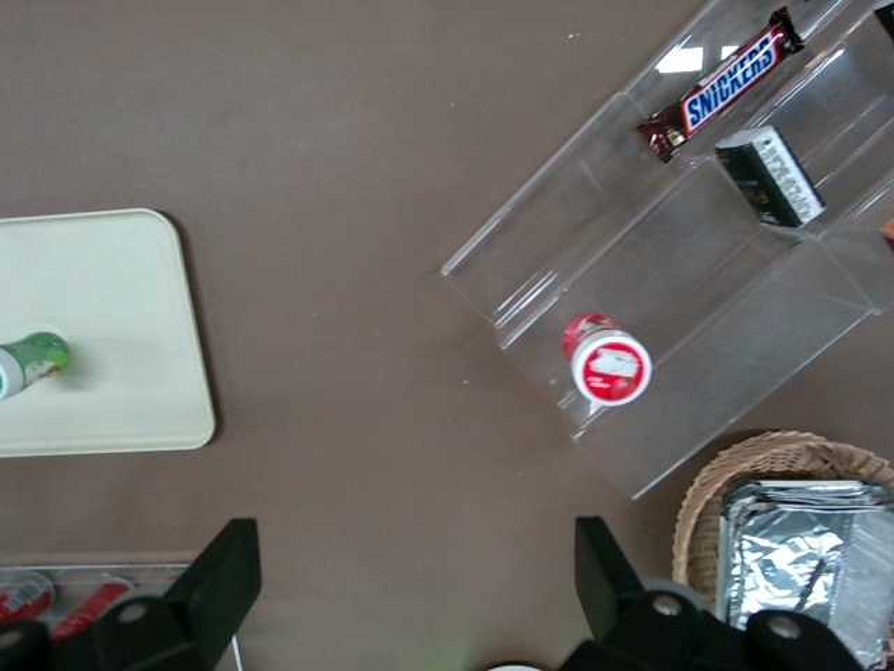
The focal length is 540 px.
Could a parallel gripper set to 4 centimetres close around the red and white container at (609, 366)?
No

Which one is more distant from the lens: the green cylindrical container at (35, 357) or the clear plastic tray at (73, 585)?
The clear plastic tray

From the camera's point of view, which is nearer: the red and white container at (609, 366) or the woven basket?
The red and white container

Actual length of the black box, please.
About 8.1 centimetres

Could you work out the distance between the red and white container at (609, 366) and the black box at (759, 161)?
About 17.7 centimetres

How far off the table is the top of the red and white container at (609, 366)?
About 17.4 centimetres

